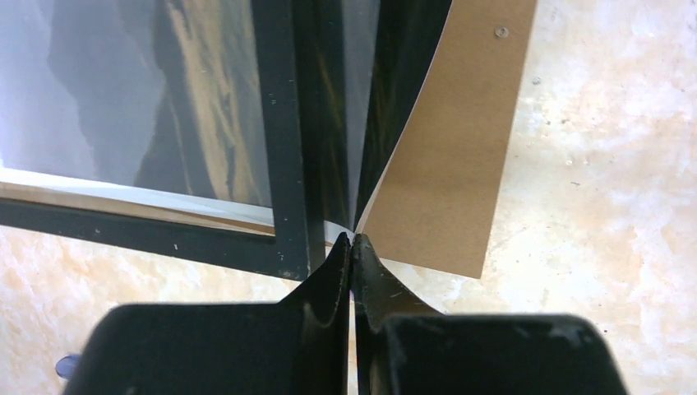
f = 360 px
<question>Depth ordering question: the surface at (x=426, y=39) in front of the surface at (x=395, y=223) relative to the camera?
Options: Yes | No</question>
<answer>Yes</answer>
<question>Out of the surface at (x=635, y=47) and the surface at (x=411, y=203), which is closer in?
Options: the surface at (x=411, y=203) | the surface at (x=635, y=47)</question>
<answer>the surface at (x=635, y=47)</answer>
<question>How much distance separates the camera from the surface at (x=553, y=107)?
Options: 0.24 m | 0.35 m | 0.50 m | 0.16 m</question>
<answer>0.16 m</answer>
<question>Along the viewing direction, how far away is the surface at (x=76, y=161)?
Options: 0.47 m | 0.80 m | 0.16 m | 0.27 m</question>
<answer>0.27 m</answer>
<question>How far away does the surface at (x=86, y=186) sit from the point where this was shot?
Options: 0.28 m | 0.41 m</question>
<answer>0.28 m</answer>
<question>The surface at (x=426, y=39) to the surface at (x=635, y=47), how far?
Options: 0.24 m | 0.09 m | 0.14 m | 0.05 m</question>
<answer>0.09 m</answer>
